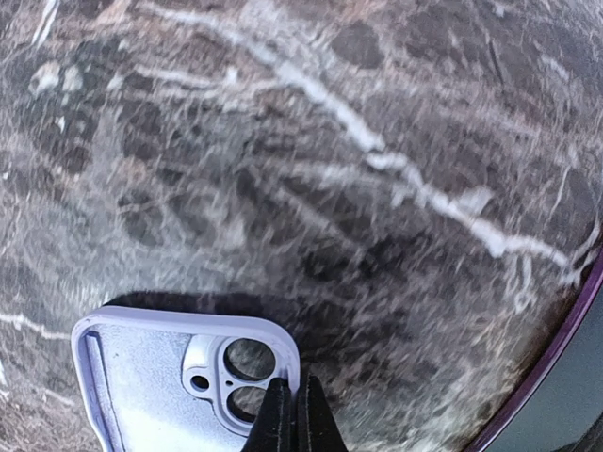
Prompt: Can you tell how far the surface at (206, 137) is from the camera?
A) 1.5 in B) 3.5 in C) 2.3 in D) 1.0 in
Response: B) 3.5 in

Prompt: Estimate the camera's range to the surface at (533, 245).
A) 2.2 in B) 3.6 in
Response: B) 3.6 in

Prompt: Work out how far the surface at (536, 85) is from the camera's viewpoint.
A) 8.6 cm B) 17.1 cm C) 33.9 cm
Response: A) 8.6 cm

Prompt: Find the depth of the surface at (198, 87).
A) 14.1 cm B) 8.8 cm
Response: B) 8.8 cm

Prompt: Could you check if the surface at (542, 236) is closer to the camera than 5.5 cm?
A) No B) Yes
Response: A) No

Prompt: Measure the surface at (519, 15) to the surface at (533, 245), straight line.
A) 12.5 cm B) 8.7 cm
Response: B) 8.7 cm

